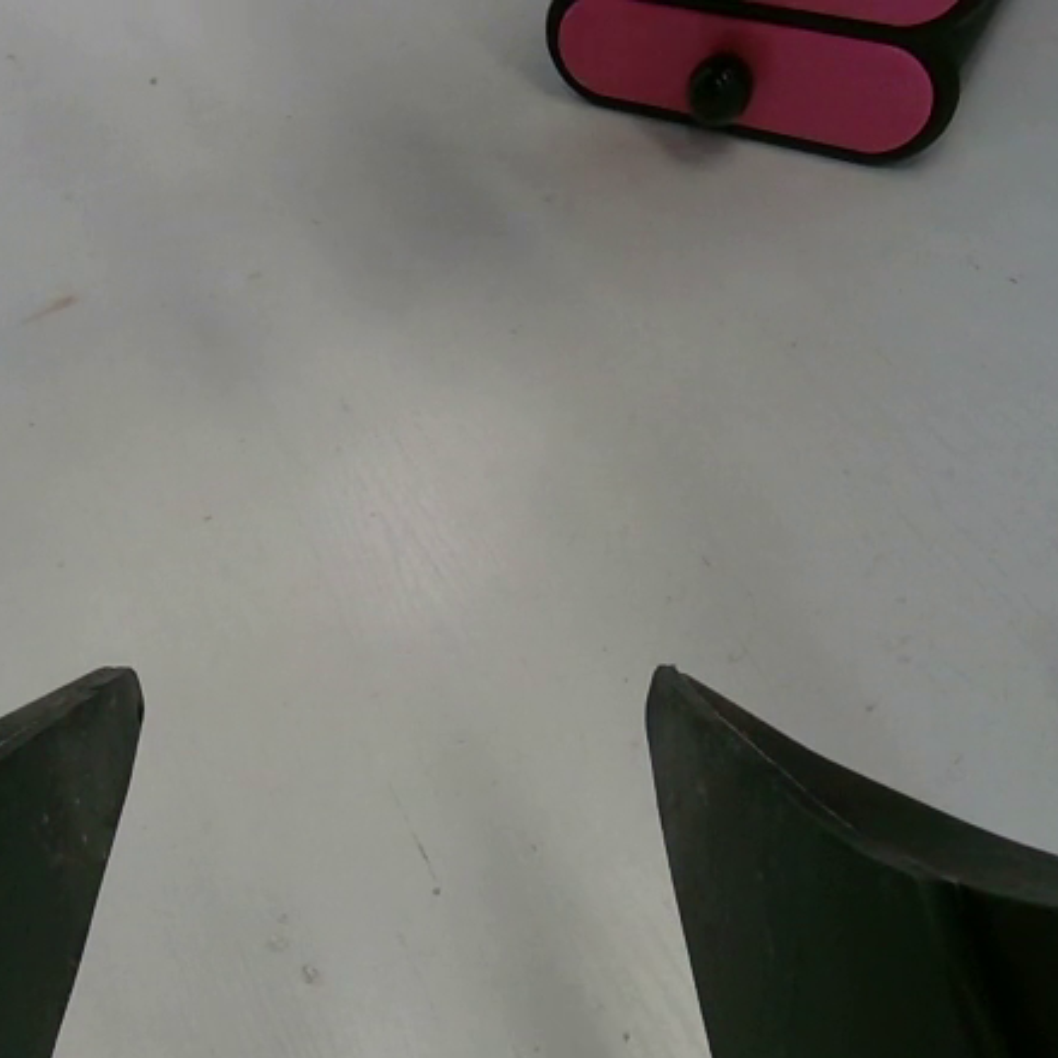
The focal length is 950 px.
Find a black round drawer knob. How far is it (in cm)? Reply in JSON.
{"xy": [722, 85], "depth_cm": 42.5}
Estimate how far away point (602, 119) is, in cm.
48.8
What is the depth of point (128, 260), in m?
0.49
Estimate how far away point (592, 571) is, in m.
0.36
